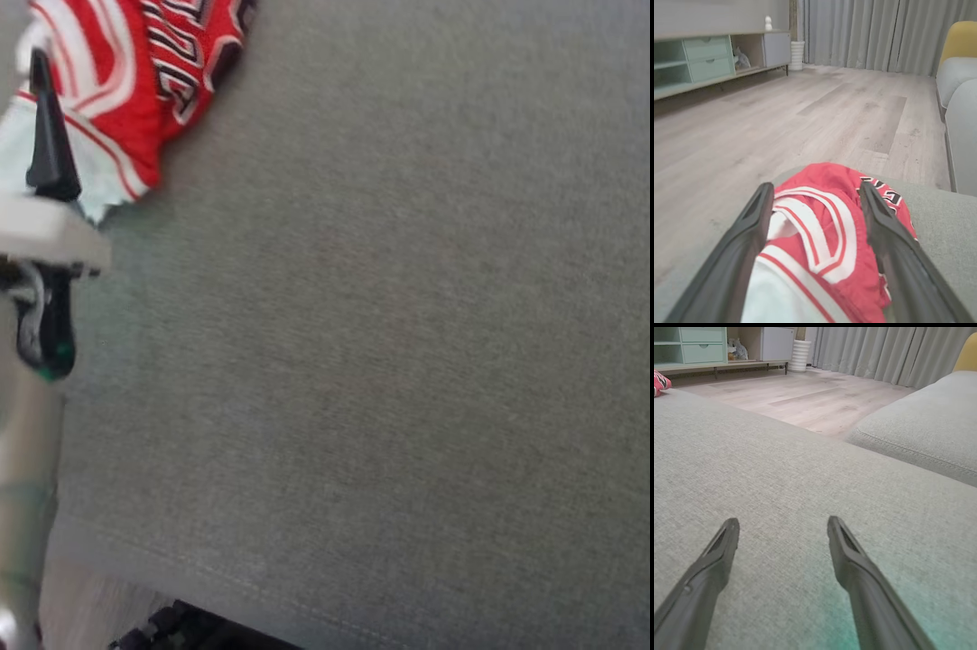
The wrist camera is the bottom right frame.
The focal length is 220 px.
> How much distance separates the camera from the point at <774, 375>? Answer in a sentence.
The range from the camera to the point at <774, 375> is 272.5 centimeters.
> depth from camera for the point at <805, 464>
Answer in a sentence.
The point at <805, 464> is at a depth of 20.2 centimeters.
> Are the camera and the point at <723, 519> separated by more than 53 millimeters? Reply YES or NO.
YES.
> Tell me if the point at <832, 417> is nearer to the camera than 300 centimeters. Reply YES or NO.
YES.
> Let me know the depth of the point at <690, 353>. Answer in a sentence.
The distance from the camera to the point at <690, 353> is 175.1 centimeters.
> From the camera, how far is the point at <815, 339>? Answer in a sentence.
The estimated depth of the point at <815, 339> from the camera is 354.5 centimeters.
